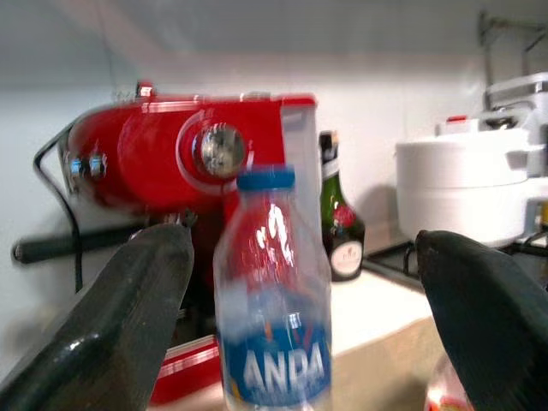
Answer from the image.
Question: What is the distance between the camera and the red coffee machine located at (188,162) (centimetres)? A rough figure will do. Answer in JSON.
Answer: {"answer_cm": 31}

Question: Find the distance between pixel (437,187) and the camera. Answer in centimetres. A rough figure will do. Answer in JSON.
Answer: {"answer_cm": 51}

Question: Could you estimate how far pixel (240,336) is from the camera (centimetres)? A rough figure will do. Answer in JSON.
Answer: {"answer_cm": 16}

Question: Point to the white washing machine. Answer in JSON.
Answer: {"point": null}

